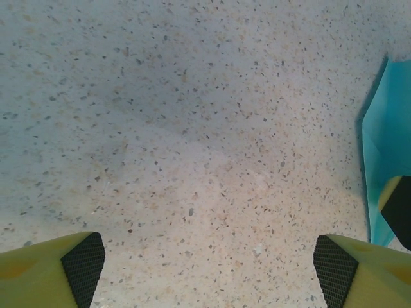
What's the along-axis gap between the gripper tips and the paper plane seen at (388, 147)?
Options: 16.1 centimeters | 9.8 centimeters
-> 16.1 centimeters
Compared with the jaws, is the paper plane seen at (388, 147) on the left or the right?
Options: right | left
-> right
